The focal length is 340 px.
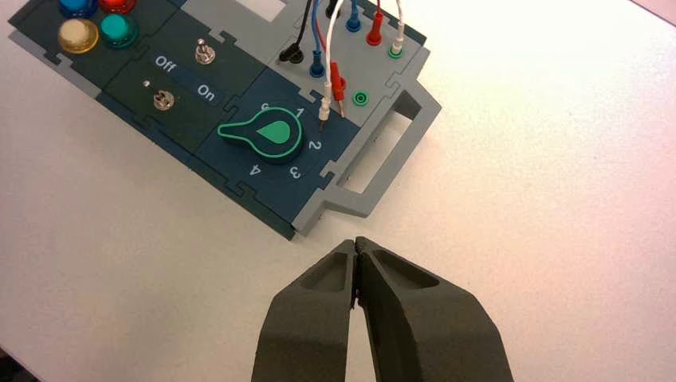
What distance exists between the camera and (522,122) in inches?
14.90

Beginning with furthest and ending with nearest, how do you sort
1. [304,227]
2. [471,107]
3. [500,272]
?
1. [471,107]
2. [500,272]
3. [304,227]

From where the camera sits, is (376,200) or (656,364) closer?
(376,200)

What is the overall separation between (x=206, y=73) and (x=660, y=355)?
1.667 ft

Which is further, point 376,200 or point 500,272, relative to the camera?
point 500,272

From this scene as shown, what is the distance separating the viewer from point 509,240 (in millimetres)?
352

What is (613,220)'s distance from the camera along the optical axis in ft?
1.177

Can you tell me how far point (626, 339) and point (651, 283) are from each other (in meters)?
0.065

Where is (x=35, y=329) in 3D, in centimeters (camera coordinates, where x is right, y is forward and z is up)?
(-29.1, 32.6, -13.3)

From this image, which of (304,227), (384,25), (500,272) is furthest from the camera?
(500,272)

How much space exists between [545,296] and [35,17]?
0.548 m

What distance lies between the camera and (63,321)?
1.077 feet

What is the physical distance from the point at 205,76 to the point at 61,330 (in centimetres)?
28.3

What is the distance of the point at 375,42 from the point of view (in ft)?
0.985

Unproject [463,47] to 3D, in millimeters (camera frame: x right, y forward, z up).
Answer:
(150, 396, 171)

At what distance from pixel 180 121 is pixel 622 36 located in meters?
0.504

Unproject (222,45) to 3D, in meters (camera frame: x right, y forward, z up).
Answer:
(-0.101, 0.300, 0.131)

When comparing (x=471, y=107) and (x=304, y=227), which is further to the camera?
(x=471, y=107)

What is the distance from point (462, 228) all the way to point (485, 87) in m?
0.167

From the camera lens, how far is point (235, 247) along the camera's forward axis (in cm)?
34.7

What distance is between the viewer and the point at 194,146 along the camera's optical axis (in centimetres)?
28.0

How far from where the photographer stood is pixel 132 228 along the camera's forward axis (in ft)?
1.145

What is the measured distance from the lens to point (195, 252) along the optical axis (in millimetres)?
345
